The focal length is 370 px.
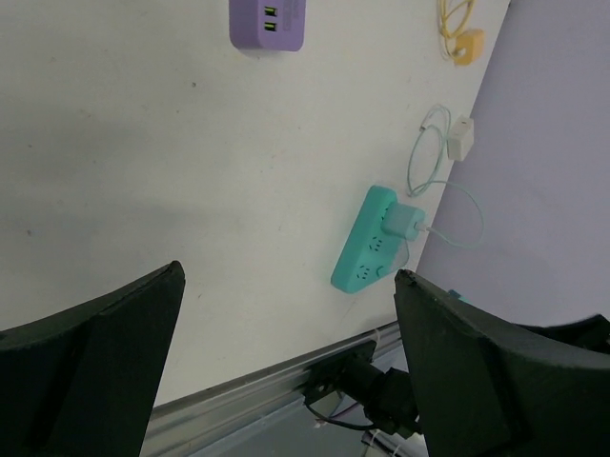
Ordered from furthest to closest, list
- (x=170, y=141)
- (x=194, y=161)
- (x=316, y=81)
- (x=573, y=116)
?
(x=573, y=116) > (x=316, y=81) > (x=194, y=161) > (x=170, y=141)

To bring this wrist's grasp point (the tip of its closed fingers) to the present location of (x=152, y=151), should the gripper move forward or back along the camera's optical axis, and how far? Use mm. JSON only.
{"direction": "forward", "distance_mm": 110}

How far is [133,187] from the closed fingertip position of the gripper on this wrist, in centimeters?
16.2

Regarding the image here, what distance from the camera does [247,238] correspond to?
360mm

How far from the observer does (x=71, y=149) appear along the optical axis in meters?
0.22

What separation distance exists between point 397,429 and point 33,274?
0.50 meters

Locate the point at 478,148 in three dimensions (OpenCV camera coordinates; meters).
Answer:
(0.372, -0.176, 0.786)

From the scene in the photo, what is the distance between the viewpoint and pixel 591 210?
26.36 inches

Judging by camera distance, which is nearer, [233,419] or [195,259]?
[195,259]

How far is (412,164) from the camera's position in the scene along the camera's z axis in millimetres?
590

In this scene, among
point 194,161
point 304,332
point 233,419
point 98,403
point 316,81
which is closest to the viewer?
point 98,403

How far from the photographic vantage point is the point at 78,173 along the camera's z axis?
227 mm

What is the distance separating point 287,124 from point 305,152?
0.04 metres

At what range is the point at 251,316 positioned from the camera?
404mm

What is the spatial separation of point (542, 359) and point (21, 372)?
90 millimetres

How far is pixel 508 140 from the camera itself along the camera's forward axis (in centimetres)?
75.4

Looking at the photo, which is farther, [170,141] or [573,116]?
[573,116]

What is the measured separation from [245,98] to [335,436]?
2.234ft

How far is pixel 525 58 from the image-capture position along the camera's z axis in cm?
73.9

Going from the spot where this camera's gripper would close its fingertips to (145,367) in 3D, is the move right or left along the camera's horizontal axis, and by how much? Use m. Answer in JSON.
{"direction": "left", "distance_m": 0.043}

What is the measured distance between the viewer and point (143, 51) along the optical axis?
23.2cm

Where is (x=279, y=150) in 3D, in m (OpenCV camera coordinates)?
(-0.023, -0.076, 0.354)

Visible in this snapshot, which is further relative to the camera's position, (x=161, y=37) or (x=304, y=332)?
(x=304, y=332)

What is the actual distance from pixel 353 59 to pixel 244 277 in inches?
10.04

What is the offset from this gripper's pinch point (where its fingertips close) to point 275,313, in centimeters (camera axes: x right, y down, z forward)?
(-2.7, 8.0, 29.0)

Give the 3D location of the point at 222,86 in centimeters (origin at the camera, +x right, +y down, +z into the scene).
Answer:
(-6.2, -11.1, 28.4)

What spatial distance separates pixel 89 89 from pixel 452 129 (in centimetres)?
60.5
